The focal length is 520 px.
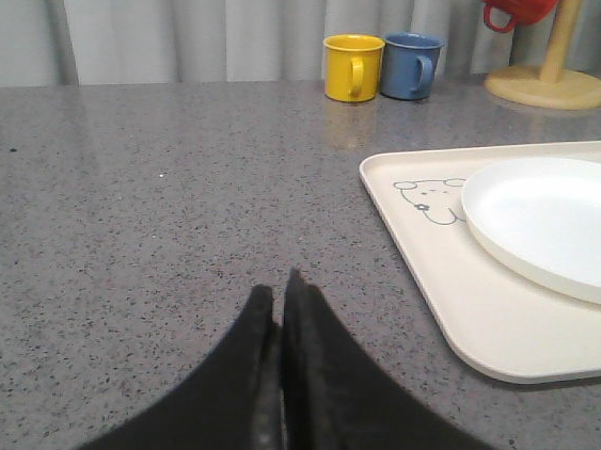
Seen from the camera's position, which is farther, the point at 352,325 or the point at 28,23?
the point at 28,23

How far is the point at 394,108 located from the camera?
655mm

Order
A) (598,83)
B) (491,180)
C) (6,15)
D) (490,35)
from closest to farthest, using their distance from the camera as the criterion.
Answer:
(491,180)
(6,15)
(598,83)
(490,35)

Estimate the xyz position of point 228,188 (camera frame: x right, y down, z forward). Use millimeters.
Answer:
(-64, -33, 468)

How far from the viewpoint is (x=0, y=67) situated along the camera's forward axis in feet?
2.246

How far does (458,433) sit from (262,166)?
1.483 feet

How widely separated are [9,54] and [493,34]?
669mm

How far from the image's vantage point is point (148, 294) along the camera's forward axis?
1.122 ft

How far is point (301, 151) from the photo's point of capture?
53.8 centimetres

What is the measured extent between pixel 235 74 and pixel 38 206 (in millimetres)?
381

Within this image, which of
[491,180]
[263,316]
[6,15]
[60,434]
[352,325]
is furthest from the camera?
[6,15]

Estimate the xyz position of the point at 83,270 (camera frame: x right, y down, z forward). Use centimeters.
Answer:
(-15.1, 3.1, 36.4)

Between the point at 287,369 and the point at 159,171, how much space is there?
1.368 feet

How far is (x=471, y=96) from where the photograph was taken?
0.694m

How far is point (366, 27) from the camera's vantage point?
2.382 ft

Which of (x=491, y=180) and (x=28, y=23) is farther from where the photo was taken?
(x=28, y=23)

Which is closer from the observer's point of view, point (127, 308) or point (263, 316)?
point (263, 316)

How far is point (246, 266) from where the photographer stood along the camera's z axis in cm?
37.0

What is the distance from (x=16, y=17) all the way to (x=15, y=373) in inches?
21.51

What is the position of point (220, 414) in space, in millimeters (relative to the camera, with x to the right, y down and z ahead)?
(-10, 25, 69)

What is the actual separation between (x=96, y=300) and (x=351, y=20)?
0.541m

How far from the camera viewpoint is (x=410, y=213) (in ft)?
1.420

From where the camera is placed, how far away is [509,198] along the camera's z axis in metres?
0.455
